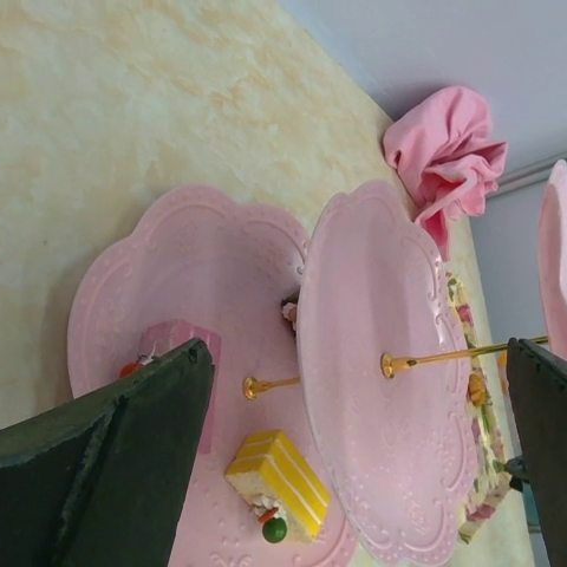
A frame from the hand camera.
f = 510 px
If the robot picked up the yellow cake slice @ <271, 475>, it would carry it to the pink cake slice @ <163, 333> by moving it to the left in the frame.
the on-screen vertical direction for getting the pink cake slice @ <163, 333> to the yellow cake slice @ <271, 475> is down
